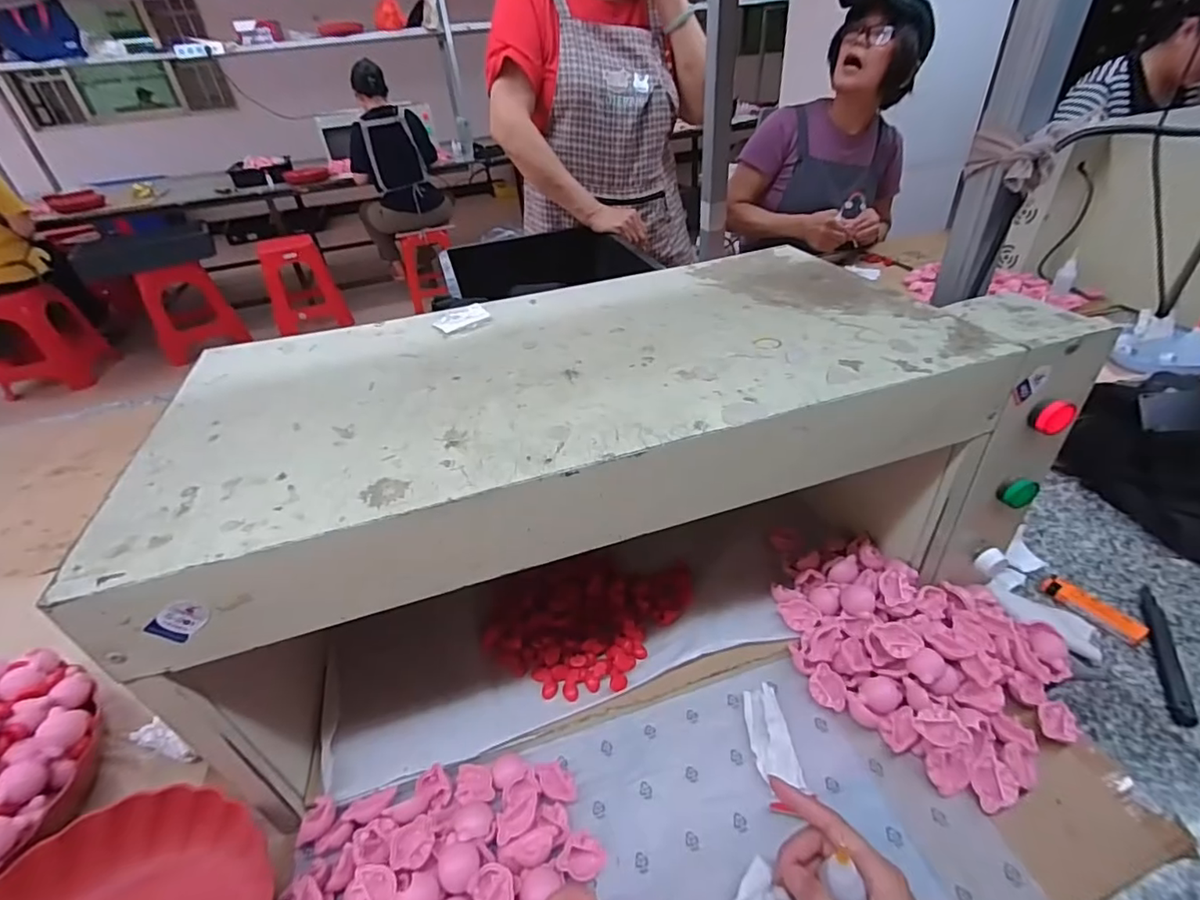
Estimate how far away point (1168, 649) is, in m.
0.479
